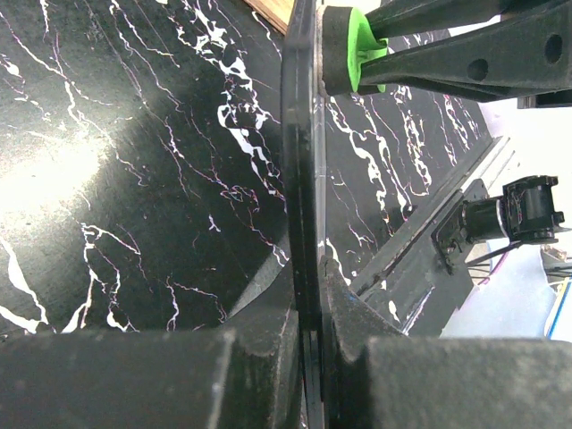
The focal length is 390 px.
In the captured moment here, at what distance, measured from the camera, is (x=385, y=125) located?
1.634ft

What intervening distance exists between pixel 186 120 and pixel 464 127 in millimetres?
510

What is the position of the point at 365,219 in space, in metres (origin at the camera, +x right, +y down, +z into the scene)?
(0.092, 0.006, 0.440)

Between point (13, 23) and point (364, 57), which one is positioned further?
point (13, 23)

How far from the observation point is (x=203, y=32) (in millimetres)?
347

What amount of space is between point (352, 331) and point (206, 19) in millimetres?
350

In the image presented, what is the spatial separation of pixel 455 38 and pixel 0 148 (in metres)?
0.257

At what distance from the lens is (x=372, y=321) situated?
84 mm

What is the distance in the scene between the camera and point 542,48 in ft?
0.359

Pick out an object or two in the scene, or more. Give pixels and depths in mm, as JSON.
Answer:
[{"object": "board", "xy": [301, 179], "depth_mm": 71}]

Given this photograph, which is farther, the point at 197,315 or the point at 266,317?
the point at 197,315

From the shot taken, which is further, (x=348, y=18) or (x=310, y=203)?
(x=348, y=18)

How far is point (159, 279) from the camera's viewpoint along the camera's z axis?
0.287 meters

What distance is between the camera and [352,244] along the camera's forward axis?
16.52 inches

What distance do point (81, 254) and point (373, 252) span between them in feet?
0.968

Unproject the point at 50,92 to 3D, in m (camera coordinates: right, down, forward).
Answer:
(-0.154, -0.080, 0.265)

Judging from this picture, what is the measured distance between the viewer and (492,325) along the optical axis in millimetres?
585

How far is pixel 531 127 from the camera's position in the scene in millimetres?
715
